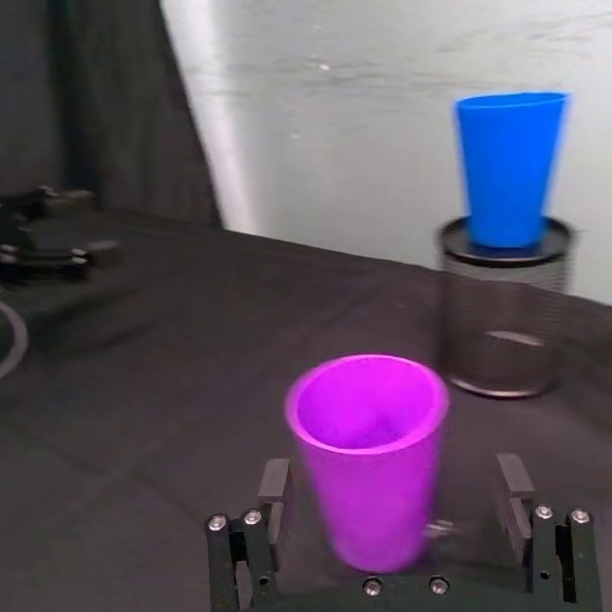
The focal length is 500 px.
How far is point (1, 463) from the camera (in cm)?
31.0
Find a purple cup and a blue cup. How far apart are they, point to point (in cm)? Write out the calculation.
Purple cup: at (365, 415), depth ~ 23.9 cm
Blue cup: at (506, 130), depth ~ 26.3 cm
Difference across the image ~ 16.3 cm
Depth difference = 26.3 - 23.9 = 2.4 cm
Straight-line distance = sqrt(difference across the image**2 + depth difference**2) = sqrt(16.3**2 + 2.4**2) = 16.5 cm
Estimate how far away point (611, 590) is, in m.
0.208
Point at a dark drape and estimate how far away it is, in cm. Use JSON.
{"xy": [73, 96], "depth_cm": 79.6}
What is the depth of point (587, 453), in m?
0.277
